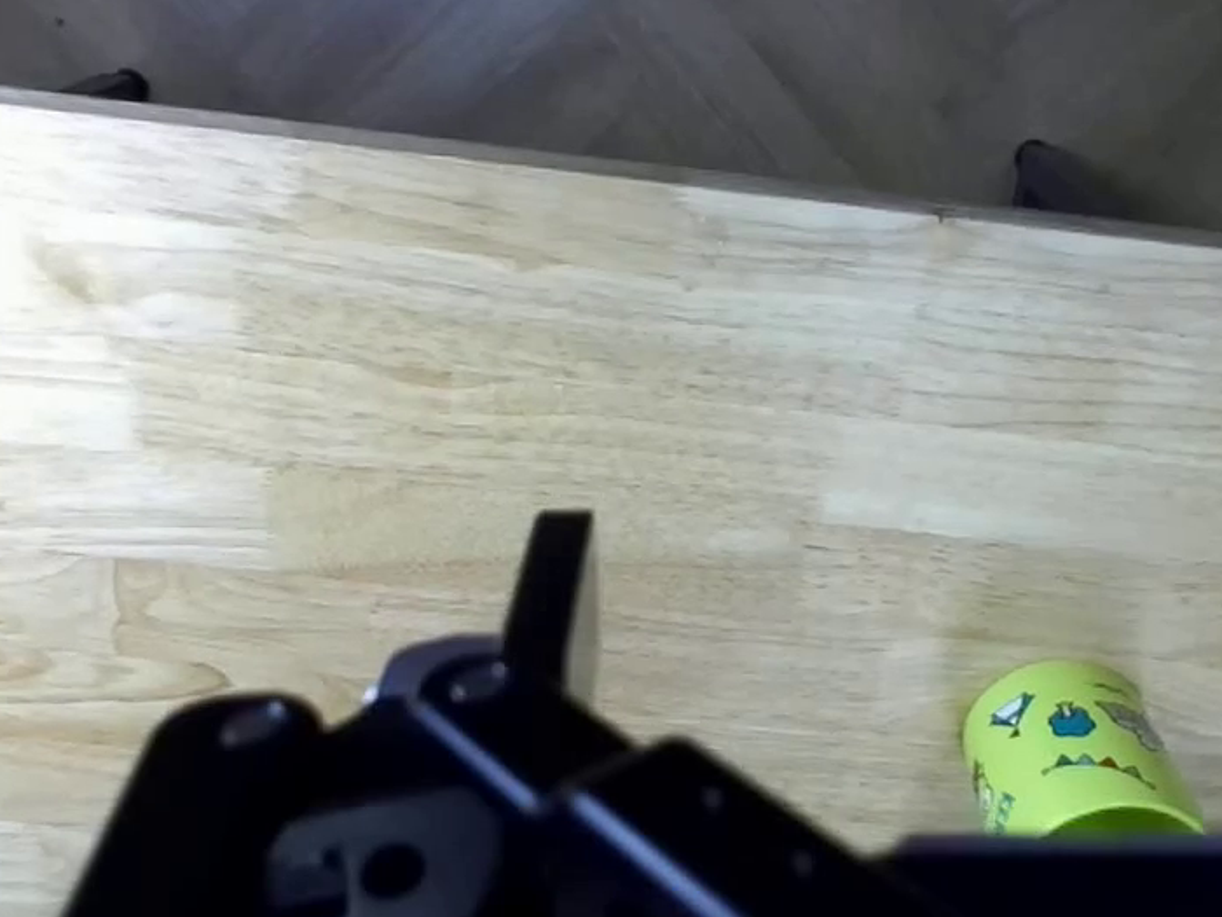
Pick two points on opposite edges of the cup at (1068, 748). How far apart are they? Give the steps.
Physical span ≈ 8.5 cm
Endpoints: (964, 748), (1163, 748)
Span in pixels = 1163 - 964 = 199 px
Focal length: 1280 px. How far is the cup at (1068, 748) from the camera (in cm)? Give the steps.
Depth = focal length · physical span / span in pixels = 1280 · 8.5 / 199 = 54.7 cm
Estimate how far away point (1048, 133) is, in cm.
142.1
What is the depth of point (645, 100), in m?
1.41
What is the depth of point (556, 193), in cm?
48.6
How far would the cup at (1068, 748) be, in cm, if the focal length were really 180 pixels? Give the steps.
Depth = focal length · physical span / span in pixels = 180 · 8.5 / 199 = 7.7 cm
